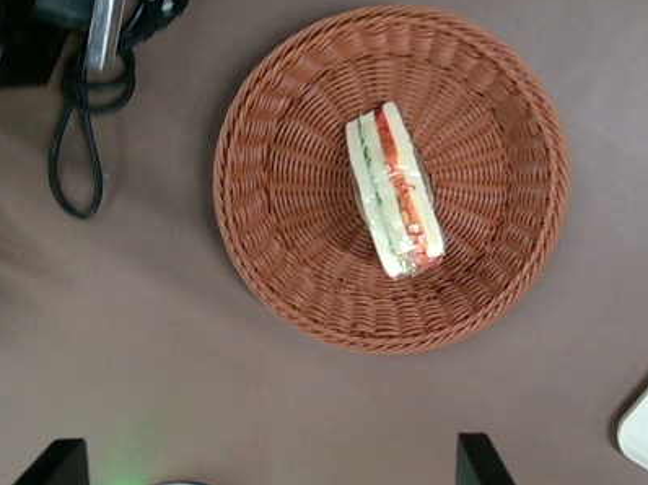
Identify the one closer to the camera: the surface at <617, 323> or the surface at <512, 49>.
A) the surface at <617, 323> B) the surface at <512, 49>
B

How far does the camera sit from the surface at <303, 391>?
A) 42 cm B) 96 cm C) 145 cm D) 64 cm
D

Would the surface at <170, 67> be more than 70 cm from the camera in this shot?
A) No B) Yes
A

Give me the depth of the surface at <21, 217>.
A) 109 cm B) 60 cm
B

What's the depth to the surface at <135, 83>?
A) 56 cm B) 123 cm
A

